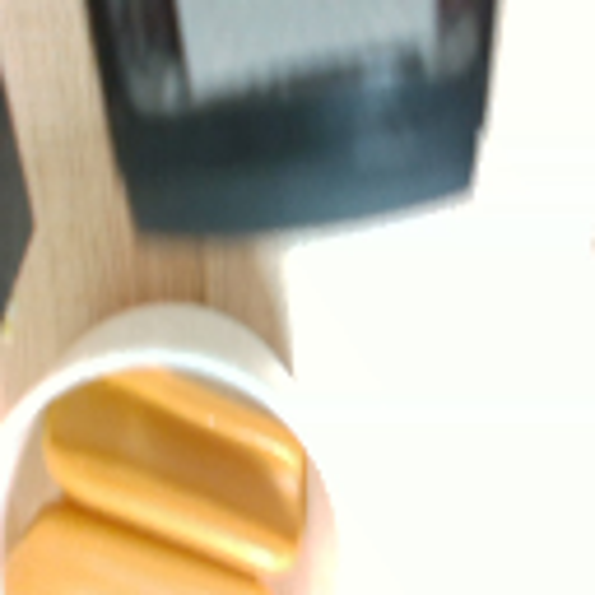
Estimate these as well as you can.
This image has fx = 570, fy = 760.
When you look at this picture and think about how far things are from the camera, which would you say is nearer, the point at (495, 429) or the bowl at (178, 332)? bowl at (178, 332)
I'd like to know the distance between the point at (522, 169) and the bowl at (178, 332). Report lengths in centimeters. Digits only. 11.5
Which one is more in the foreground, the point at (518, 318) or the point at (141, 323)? point at (141, 323)
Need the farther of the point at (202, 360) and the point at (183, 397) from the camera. point at (183, 397)
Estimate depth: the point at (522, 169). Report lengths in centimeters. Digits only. 18.5
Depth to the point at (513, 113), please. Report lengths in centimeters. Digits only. 17.8
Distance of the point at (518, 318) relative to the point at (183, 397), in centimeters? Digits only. 11.8
